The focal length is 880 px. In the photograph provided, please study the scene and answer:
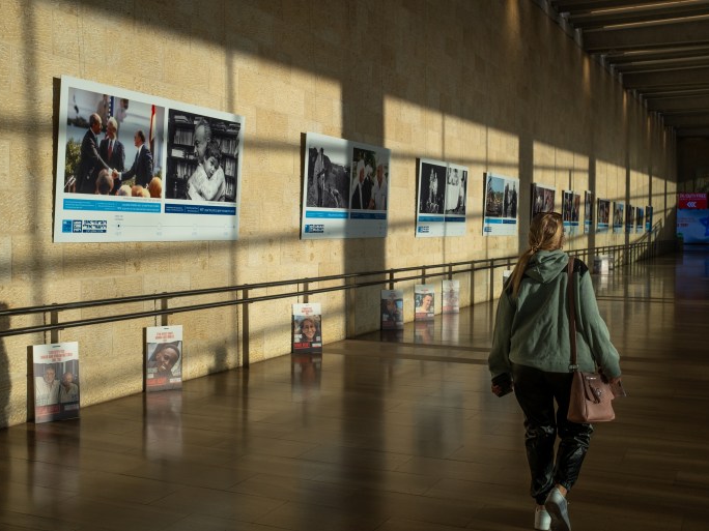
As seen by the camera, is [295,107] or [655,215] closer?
[295,107]

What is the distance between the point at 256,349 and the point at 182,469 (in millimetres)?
5085

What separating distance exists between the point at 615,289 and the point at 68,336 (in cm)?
1863

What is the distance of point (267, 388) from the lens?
31.3 ft

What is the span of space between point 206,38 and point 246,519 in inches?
258

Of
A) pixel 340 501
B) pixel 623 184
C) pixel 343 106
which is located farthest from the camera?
pixel 623 184

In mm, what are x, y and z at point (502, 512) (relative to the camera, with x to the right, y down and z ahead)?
(908, 1522, 5398)

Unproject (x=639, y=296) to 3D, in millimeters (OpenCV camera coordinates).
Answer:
(7090, 775, 21873)

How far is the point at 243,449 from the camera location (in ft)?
22.8

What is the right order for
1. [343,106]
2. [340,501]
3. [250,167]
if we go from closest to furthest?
[340,501] < [250,167] < [343,106]

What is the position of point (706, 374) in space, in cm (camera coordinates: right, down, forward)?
(427, 132, 1064)

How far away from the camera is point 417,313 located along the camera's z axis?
16.2 meters

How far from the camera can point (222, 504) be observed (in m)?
5.54

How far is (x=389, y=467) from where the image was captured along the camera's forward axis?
21.1ft

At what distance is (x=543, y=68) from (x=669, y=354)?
15.0 metres

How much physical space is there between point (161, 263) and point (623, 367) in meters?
5.82

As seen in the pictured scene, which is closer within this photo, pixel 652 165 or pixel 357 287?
pixel 357 287

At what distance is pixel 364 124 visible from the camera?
14257mm

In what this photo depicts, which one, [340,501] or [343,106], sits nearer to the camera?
[340,501]

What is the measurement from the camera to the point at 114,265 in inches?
354

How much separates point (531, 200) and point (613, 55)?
1302 centimetres

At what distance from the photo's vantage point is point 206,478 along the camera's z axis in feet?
20.1

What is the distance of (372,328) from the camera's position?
14803 mm
